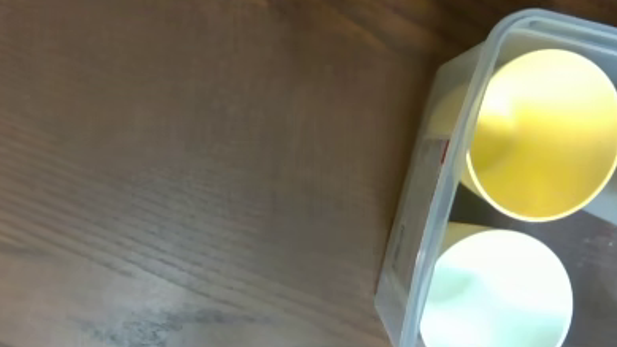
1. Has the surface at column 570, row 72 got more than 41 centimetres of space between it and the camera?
No.
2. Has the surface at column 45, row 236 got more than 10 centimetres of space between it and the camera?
Yes.
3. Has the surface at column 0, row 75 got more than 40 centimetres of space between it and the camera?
No.
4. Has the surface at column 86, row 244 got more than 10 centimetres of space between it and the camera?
Yes.
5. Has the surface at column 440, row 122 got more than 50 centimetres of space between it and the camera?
No.
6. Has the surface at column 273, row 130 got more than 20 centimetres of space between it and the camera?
Yes.
